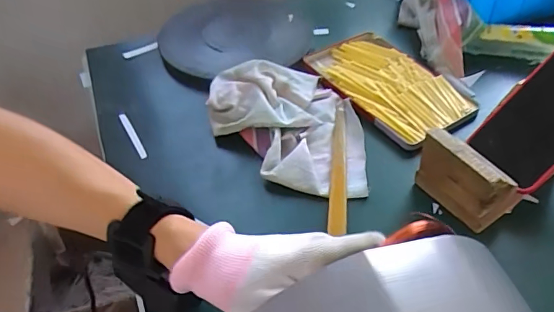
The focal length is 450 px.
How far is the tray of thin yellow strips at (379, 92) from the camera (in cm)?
54.4
